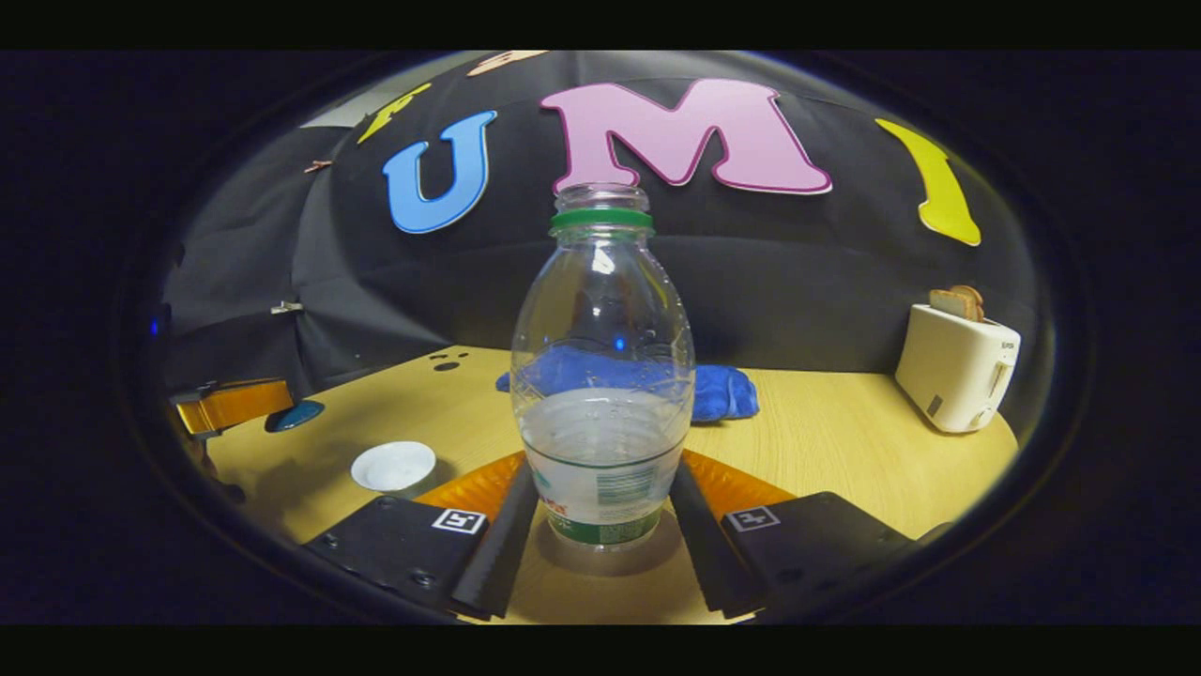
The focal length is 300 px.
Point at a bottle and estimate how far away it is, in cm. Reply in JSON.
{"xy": [602, 372], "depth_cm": 8.5}
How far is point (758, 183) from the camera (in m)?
0.297
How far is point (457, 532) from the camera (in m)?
0.064
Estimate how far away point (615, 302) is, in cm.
8.6
